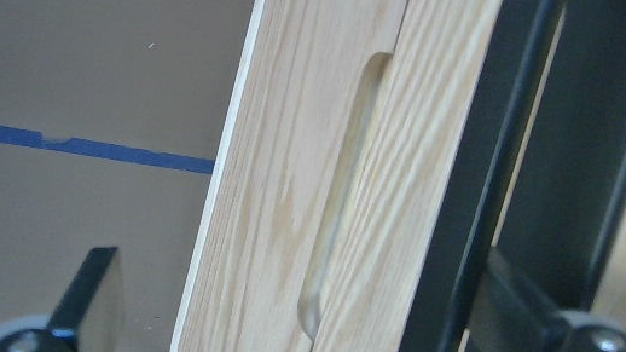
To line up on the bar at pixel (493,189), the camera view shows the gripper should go up.
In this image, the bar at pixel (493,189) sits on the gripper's right.
